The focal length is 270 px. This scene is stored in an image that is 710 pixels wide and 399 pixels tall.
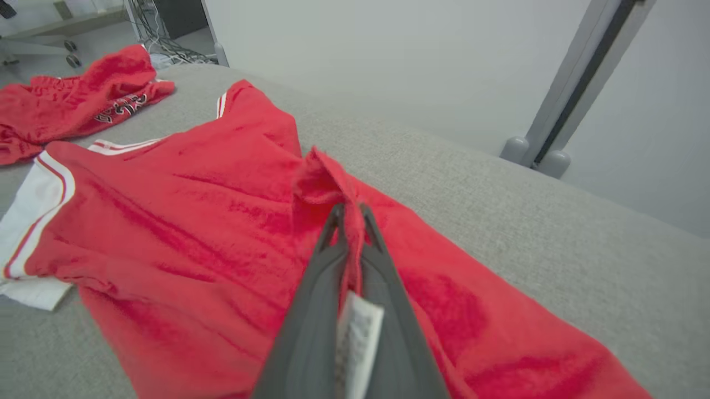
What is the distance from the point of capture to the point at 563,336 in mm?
123

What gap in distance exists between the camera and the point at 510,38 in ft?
1.37

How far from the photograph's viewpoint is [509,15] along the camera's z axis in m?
0.40

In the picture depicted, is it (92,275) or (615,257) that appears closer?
(92,275)

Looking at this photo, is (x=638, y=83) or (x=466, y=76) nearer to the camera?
(x=638, y=83)

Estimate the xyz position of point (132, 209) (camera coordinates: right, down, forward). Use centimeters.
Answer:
(-15.9, 1.0, 19.0)

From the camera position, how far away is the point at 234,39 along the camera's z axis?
2.788ft

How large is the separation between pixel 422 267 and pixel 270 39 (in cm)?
81.6

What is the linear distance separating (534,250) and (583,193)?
11.3 centimetres

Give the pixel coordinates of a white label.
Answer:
(358, 332)

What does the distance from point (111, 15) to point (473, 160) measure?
2.92m

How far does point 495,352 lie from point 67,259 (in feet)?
0.81

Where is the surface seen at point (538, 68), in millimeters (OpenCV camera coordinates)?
(291, -201, 419)

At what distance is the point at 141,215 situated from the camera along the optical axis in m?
0.19

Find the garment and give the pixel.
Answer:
[310, 183]

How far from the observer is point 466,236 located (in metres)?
0.19

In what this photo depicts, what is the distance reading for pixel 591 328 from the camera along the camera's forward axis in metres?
0.14

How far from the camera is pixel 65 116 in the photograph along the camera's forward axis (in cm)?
31.0

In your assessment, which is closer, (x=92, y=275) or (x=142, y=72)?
(x=92, y=275)
